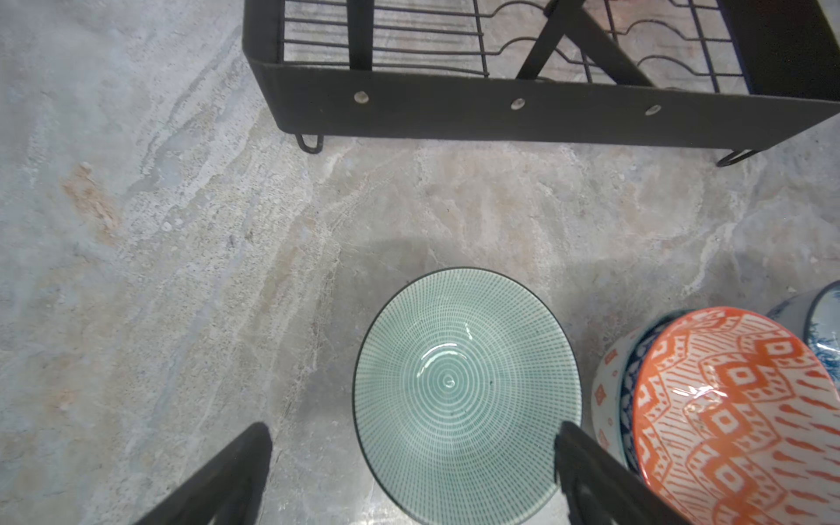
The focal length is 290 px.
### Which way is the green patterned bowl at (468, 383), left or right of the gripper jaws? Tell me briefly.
right

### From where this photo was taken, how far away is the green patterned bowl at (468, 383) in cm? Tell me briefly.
19 centimetres from the camera.

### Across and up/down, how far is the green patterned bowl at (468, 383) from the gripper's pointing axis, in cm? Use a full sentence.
Move the gripper 4 centimetres to the right and 6 centimetres down.

